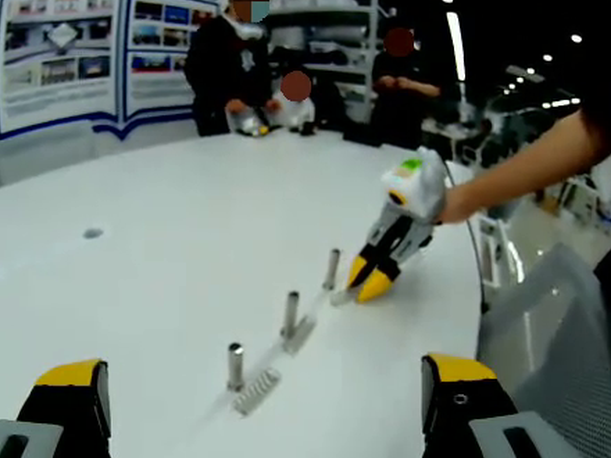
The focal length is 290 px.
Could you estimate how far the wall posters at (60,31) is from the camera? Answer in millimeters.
1087 mm.
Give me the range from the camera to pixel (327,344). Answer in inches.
12.0 in.
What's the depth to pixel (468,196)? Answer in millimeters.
354 mm.
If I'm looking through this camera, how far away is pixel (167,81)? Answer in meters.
2.030 m.
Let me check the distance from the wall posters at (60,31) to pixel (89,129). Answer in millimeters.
1274 mm.
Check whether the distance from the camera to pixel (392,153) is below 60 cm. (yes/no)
No.
